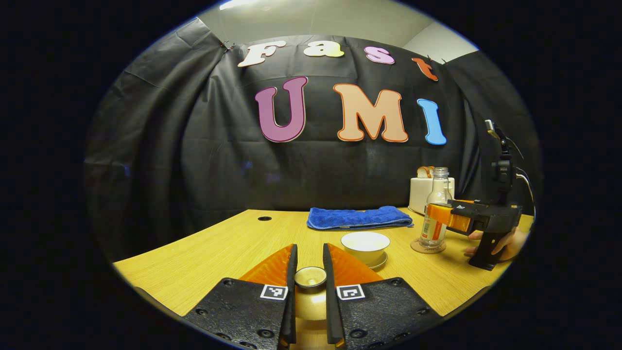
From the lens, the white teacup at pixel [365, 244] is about 0.238 m away.
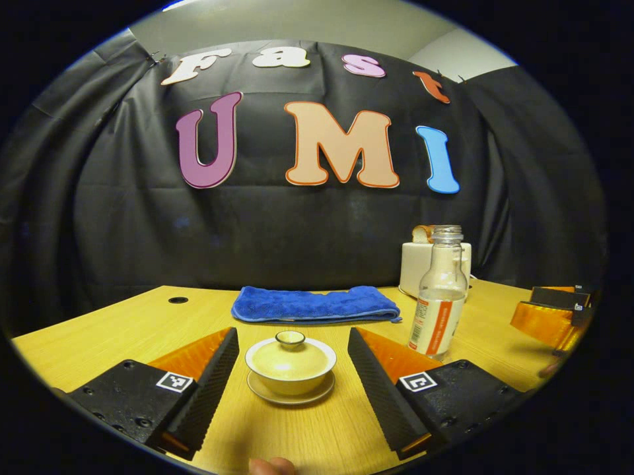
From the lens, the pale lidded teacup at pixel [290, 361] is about 0.160 m away.
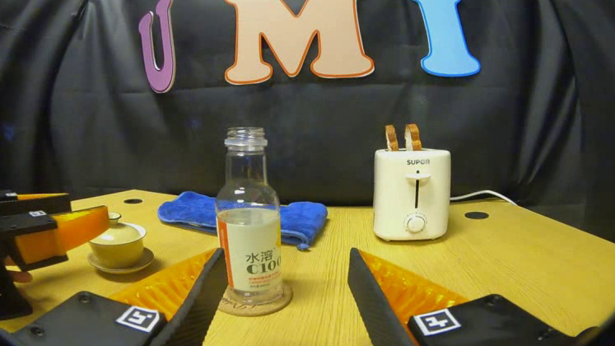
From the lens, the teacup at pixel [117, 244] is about 0.235 m away.
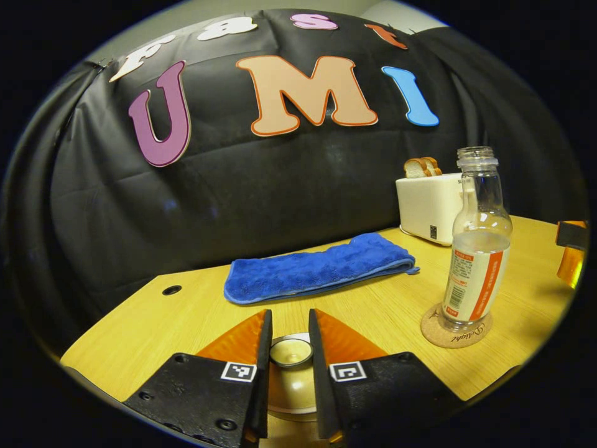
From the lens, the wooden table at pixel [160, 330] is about 0.224 m away.
